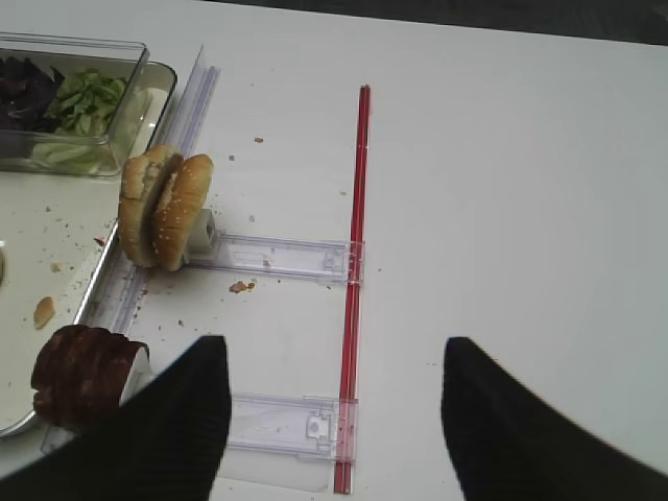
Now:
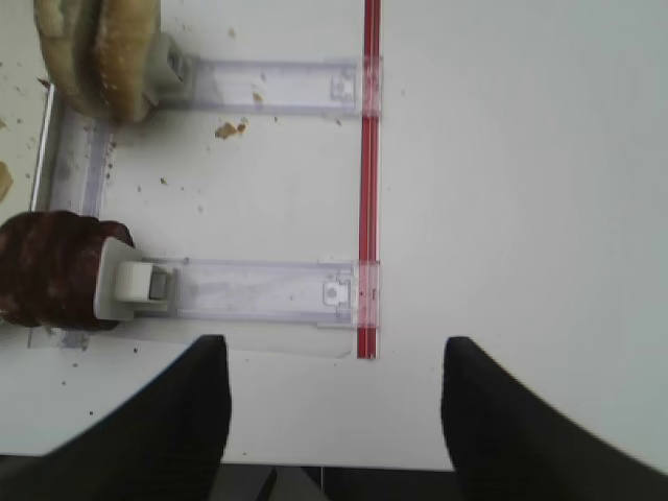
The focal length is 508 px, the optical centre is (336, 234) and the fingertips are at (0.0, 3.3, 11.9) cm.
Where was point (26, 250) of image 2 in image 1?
[72, 351]
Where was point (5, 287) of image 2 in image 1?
[47, 380]
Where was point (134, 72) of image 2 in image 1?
[185, 228]
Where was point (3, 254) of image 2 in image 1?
[55, 350]
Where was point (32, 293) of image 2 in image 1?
[68, 388]
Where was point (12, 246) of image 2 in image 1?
[62, 346]
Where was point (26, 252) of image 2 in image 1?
[72, 352]
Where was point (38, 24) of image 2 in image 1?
[122, 189]
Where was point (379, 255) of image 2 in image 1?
[357, 395]
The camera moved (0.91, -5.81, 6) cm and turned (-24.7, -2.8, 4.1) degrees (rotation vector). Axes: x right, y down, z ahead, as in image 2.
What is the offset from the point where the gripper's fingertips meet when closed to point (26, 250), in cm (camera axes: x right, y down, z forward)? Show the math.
Match in image 1: (72, 351)
Lens distortion: small
Without the rotation = (72, 351) rotated by (24.7, 2.8, -4.1) degrees = (107, 146)
Parallax in y = 146 - 250 = -104 px
Pixels from centre = 146 - 234 = -88 px
Depth = (focal length * move down - pixels from centre * move ahead) / parallax = (508 * (-5.81) - (-88) * 6) / (-104) = (-2951.48 - (-528)) / (-104) = -2423.48 / (-104) = 23.3 cm
Right of the camera = (x - centre x) * depth / focal length = (26 - 336) * 23.3 / 508 = -14.2 cm
Down from the camera = (y - centre y) * depth / focal length = (250 - 234) * 23.3 / 508 = 0.7 cm
From the fingertips = (right, down, depth) - fingertips = (-14.2, 0.7, 23.3) - (0.0, 3.3, 11.9) = (-14.2, -2.6, 11.4) cm
Between the fingers? no
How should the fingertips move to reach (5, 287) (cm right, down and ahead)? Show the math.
Match in image 1: (47, 380)
Lens distortion: small
Without the rotation = (47, 380) rotated by (24.7, 2.8, -4.1) degrees = (91, 174)
Parallax in y = 174 - 287 = -113 px
Pixels from centre = 174 - 234 = -60 px
Depth = (focal length * move down - pixels from centre * move ahead) / parallax = (508 * (-5.81) - (-60) * 6) / (-113) = (-2951.48 - (-360)) / (-113) = -2591.48 / (-113) = 22.9 cm
Right of the camera = (x - centre x) * depth / focal length = (5 - 336) * 22.9 / 508 = -14.9 cm
Down from the camera = (y - centre y) * depth / focal length = (287 - 234) * 22.9 / 508 = 2.4 cm
From the fingertips = (right, down, depth) - fingertips = (-14.9, 2.4, 22.9) - (0.0, 3.3, 11.9) = (-14.9, -0.9, 11.0) cm
Between the fingers? no
